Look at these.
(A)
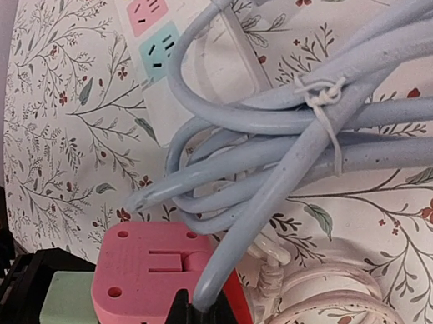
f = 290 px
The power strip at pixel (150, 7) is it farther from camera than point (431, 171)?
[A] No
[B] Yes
B
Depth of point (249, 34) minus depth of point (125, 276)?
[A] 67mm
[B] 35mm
A
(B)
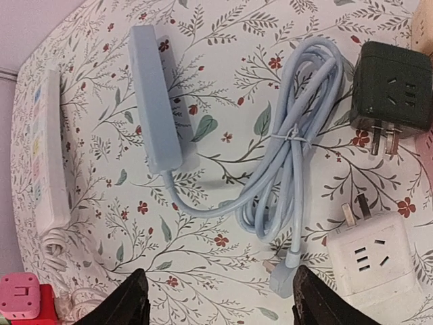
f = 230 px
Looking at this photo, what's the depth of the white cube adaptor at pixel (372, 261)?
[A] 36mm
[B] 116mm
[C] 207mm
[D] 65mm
B
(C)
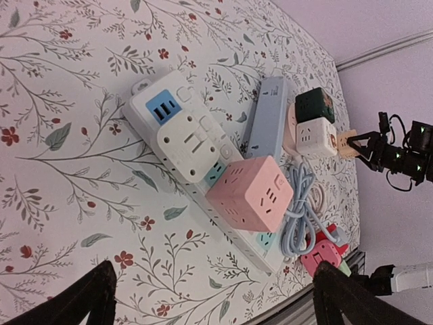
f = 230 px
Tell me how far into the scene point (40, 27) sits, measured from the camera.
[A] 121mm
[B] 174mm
B
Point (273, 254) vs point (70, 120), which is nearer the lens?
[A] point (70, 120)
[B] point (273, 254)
A
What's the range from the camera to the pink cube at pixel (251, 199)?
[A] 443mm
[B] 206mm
B
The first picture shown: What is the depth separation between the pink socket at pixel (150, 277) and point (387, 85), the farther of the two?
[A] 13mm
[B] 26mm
B
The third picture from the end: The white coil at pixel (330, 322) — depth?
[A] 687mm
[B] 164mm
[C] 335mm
B
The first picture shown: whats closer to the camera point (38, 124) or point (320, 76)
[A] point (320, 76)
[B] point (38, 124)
A
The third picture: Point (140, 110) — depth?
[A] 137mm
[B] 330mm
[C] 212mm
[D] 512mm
C
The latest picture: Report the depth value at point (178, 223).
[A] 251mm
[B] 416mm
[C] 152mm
A
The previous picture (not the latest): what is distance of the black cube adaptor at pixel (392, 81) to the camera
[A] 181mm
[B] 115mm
B
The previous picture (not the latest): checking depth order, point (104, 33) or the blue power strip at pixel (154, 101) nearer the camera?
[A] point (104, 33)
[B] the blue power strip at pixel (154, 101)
B
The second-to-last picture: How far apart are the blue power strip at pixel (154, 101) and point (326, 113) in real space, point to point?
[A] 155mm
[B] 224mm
A
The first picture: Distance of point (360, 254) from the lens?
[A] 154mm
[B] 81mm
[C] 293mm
A
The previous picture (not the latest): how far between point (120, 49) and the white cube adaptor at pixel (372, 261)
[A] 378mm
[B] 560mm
A
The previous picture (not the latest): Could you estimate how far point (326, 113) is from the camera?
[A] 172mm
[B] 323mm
A
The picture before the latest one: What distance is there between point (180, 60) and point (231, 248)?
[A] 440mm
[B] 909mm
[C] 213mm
C
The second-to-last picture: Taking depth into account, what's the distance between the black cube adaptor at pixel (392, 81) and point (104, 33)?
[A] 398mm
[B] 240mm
A
